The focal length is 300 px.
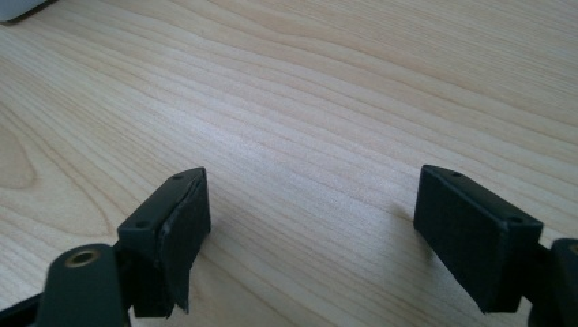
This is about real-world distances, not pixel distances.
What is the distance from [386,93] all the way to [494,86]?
5.3cm

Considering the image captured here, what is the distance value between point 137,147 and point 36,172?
39 mm

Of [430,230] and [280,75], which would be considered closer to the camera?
[430,230]

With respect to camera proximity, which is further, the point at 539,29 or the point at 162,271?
the point at 539,29

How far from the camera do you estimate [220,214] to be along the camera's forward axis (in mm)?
108

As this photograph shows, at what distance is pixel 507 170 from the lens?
119 mm

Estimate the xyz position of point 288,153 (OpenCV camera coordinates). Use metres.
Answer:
(0.000, -0.004, 0.121)

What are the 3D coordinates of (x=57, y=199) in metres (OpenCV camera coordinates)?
(-0.086, 0.014, 0.110)

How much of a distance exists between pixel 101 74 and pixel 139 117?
0.120 feet

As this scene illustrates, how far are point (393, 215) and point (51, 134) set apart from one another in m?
0.144

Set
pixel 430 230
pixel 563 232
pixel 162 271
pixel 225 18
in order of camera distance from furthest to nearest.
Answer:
pixel 225 18, pixel 563 232, pixel 430 230, pixel 162 271

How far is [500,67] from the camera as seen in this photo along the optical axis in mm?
147

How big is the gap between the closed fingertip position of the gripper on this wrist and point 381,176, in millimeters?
28

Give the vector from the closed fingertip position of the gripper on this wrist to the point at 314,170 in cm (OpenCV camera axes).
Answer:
(0.1, -0.3, 0.5)

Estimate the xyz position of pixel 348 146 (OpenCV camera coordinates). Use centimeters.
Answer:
(2.5, -0.7, 12.3)

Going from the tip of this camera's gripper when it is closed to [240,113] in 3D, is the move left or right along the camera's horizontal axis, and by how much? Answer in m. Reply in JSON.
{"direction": "left", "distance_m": 0.030}

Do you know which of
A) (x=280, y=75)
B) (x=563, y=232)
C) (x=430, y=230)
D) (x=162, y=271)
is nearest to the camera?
(x=162, y=271)

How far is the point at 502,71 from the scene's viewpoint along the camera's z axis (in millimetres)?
145

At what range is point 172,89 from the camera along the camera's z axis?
138mm

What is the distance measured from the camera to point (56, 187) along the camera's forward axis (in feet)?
0.369

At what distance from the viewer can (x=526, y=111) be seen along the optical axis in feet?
0.437

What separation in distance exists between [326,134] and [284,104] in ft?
0.079

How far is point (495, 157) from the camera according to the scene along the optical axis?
122mm

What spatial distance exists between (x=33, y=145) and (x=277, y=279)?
0.114 m

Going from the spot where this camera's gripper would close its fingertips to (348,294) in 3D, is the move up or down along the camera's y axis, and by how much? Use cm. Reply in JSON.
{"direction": "down", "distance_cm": 3.6}

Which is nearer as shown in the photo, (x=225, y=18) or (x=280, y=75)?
(x=280, y=75)

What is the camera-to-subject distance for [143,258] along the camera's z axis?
0.061 m
